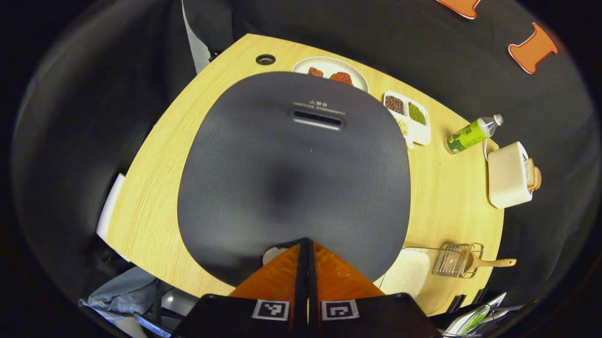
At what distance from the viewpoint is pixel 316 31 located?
46.6cm

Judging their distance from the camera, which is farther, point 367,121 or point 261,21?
point 261,21

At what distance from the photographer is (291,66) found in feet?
1.548

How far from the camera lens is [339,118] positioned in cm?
18.0

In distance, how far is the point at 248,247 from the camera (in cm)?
13.4

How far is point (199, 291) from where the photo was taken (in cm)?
24.8

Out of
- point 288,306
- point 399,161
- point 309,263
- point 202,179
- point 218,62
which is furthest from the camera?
point 218,62

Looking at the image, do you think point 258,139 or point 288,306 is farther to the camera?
point 258,139

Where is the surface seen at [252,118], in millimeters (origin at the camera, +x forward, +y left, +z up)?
(168, 43, 51)

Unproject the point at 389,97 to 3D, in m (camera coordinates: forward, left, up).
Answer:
(0.467, -0.242, 0.221)

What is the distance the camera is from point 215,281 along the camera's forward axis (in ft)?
0.866

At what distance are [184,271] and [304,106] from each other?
0.354 meters

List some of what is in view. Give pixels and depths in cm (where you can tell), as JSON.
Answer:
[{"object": "plate", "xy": [323, 65], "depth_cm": 46.7}, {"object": "pale button", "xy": [273, 255]}, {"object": "wooden table", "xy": [156, 198], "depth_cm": 29.7}, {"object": "rice cooker", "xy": [295, 174], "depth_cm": 15.8}]

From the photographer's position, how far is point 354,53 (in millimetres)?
489

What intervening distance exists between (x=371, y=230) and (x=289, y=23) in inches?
27.32

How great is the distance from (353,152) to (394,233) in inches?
3.69

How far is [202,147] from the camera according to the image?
15.2cm

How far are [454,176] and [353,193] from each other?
1.563 feet
